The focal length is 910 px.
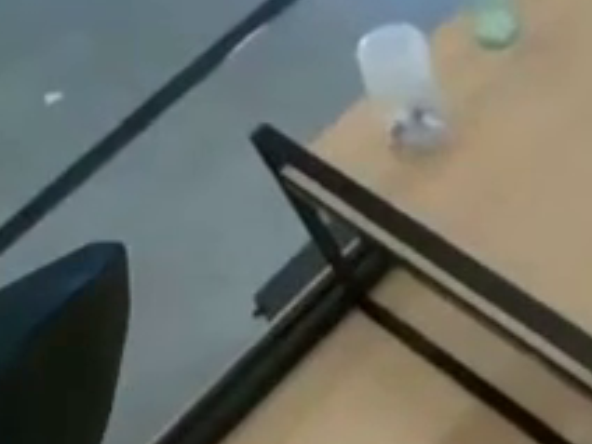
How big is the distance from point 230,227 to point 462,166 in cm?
136.3

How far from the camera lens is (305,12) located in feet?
6.91

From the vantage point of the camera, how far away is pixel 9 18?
247.3cm

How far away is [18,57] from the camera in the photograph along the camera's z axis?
7.700 ft

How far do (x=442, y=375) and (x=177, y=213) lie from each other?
136.0 centimetres

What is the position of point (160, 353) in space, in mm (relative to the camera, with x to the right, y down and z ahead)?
(-240, 230, 1646)

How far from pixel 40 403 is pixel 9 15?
258.6 cm

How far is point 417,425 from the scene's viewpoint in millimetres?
515

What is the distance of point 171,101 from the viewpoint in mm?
2059

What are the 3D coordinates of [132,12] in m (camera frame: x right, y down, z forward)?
(-0.423, -0.546, 2.323)

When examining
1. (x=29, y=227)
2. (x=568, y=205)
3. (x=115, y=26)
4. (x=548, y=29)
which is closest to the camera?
(x=568, y=205)

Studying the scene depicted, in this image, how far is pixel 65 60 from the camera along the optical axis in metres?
2.28

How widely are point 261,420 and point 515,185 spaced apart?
225 millimetres

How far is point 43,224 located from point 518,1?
1.60 metres

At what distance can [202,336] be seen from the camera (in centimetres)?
164.3

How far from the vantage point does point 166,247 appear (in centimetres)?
179.5

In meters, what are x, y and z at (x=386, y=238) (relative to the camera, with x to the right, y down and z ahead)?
(0.039, 0.006, 0.387)

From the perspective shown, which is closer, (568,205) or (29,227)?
(568,205)

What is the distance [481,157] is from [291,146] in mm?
91

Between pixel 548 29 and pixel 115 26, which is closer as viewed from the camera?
pixel 548 29

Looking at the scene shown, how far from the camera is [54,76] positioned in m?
2.25

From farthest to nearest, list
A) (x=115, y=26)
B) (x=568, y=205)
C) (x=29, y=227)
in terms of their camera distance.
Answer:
(x=115, y=26) → (x=29, y=227) → (x=568, y=205)
